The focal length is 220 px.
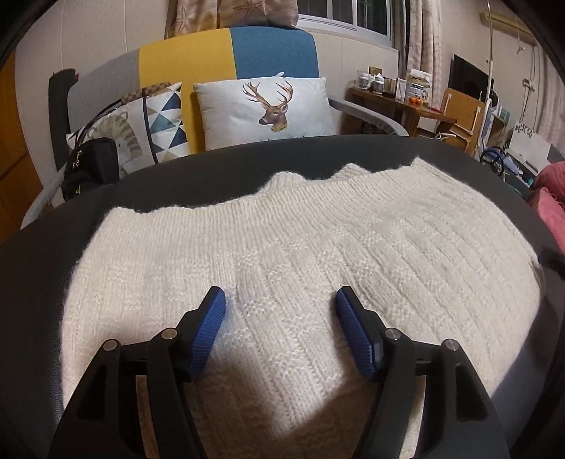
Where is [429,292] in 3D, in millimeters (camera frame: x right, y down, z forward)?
(89, 33, 102)

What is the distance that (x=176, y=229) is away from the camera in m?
0.170

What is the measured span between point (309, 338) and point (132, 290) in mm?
115

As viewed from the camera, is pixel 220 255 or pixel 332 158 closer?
pixel 220 255

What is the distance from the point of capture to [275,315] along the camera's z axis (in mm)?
105

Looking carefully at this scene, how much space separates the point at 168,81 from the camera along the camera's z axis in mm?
577

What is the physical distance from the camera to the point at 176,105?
57.2 centimetres

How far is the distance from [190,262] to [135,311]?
0.052 m

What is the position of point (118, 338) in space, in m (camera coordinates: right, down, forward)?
(-0.092, 0.059, 0.090)

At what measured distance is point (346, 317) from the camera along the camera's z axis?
93mm

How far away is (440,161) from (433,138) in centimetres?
86.0

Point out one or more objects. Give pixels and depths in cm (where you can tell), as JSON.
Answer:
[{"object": "deer cushion", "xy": [265, 106], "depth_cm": 64.6}, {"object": "dark table", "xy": [46, 254]}, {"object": "triangle-print cushion", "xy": [159, 120], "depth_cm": 55.4}, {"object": "black bag", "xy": [90, 168]}]

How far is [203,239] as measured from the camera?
0.159 meters

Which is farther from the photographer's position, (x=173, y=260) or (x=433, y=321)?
(x=173, y=260)

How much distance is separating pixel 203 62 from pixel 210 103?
8.51 inches

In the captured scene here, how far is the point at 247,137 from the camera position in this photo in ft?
2.216

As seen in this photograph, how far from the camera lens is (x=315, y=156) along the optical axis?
12.27 inches

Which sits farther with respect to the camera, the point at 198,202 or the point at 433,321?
the point at 198,202
